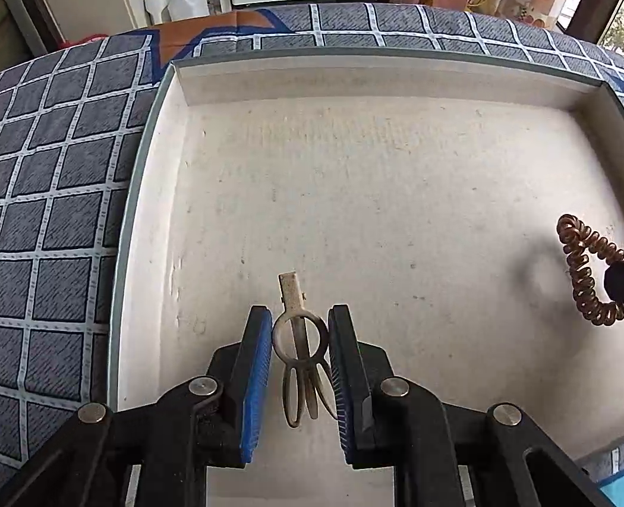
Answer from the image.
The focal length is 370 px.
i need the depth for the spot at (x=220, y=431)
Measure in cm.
6.7

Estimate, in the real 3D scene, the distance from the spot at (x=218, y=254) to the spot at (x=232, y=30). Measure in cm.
17.0

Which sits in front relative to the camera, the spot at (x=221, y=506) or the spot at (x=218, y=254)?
spot at (x=221, y=506)

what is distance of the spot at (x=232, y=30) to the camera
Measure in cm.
22.2

